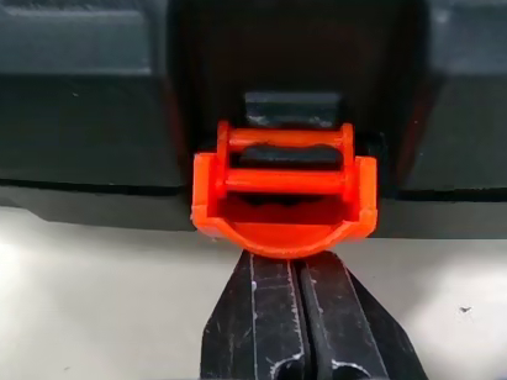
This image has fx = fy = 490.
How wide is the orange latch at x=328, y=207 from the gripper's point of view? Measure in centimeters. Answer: 2.7 centimeters
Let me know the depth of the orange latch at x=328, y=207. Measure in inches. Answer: 3.0 inches
